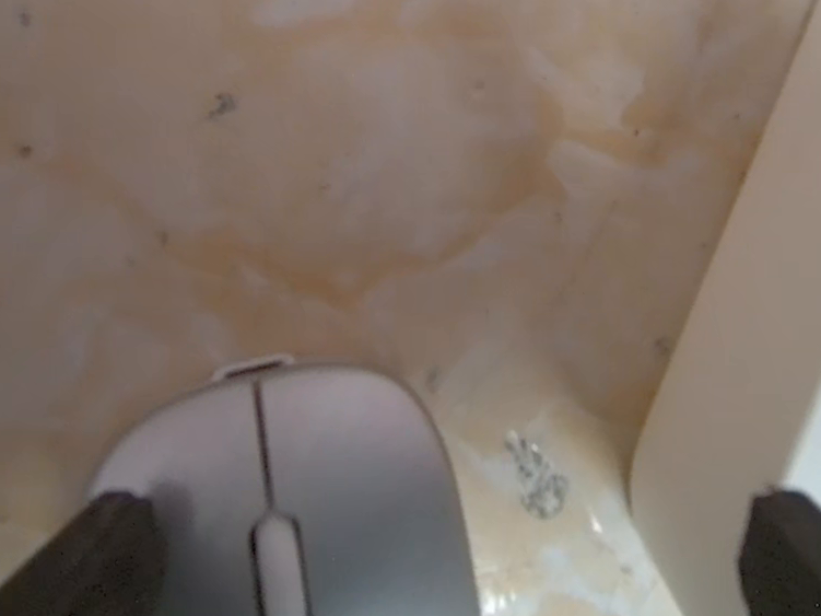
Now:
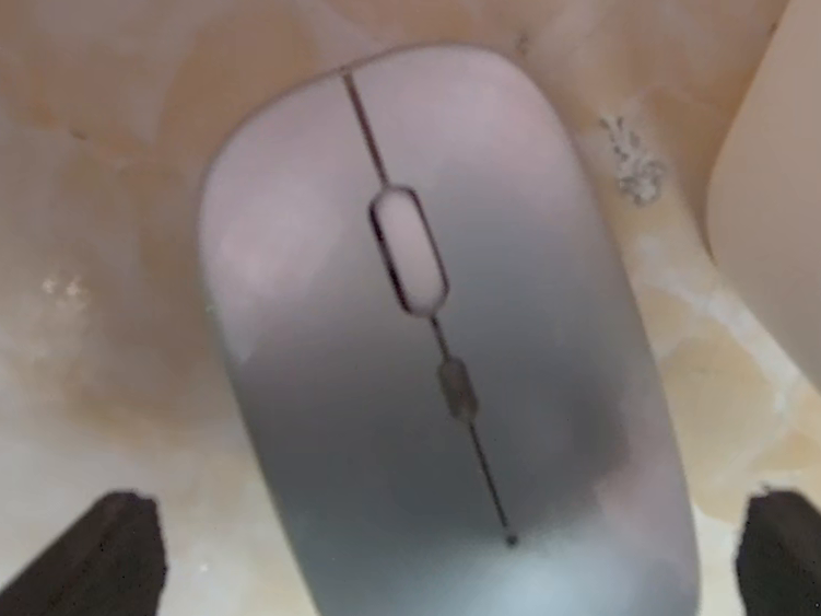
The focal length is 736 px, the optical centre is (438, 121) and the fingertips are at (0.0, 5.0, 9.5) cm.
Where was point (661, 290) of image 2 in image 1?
[567, 596]
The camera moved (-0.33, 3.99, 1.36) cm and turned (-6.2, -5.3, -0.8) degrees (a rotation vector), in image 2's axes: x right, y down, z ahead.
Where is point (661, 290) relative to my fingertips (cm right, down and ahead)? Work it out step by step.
Match in image 1: (567, 596)
Lens distortion: small, but non-square pixels can throw off triangulation
Depth by eye ≈ 12.7 cm
Right of the camera ≈ 3.9 cm
Down from the camera ≈ 2.7 cm
Offset = (right, down, depth) - fingertips = (3.9, 2.7, 12.7) - (0.0, 5.0, 9.5) = (3.9, -2.3, 3.2) cm
Between the fingers? no
